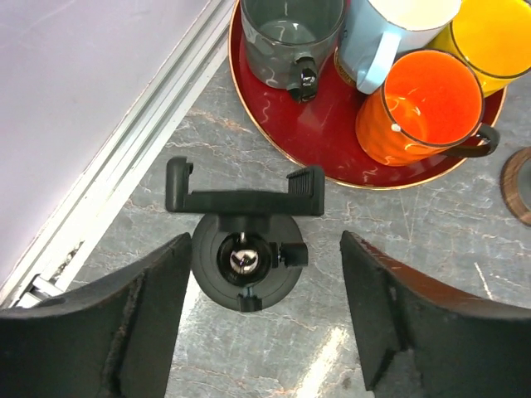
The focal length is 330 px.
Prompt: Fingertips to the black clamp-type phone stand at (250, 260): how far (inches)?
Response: 0.6 in.

